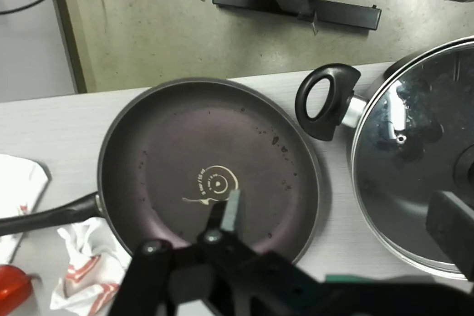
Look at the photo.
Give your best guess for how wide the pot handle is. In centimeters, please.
Around 5.6 cm
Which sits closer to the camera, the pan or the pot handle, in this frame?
The pot handle
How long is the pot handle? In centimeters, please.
Around 7.9 cm
